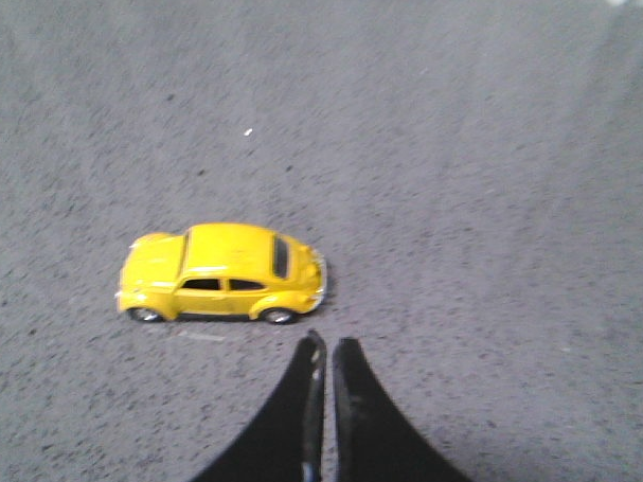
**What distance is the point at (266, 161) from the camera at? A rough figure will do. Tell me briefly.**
Roughly 0.36 metres from the viewpoint.

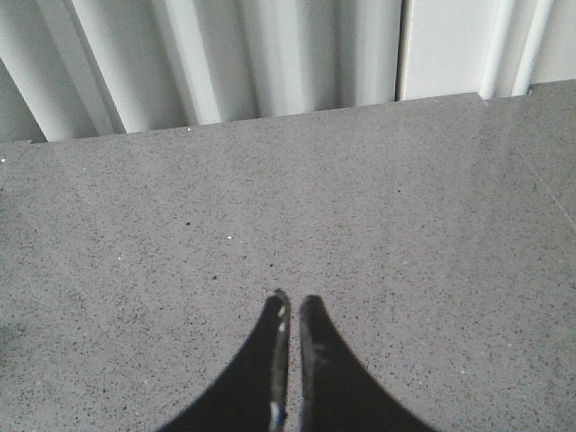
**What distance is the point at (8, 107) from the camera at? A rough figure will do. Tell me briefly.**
Roughly 0.65 metres from the viewpoint.

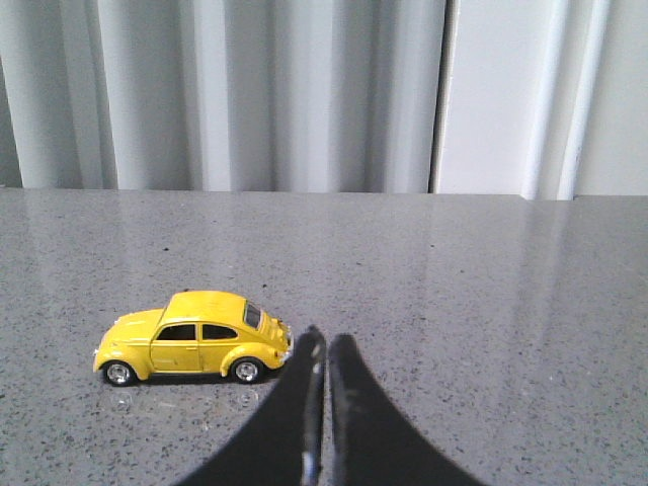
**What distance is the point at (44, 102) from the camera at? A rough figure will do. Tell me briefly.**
Roughly 0.64 metres from the viewpoint.

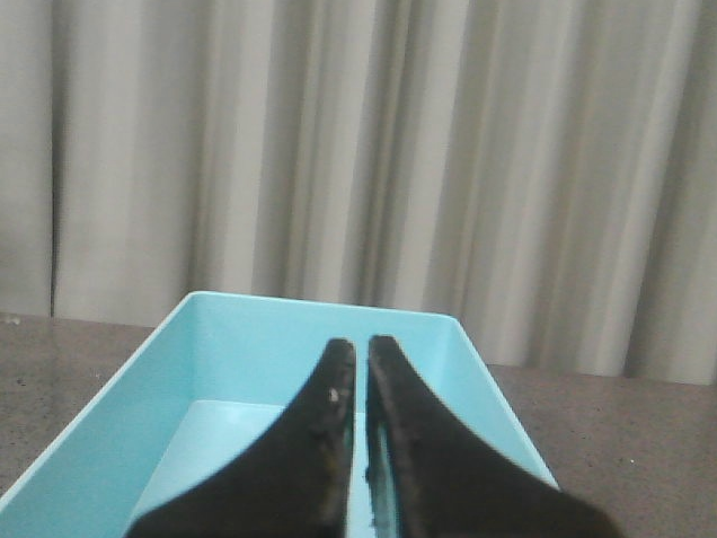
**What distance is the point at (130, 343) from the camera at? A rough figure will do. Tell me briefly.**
Roughly 0.62 metres from the viewpoint.

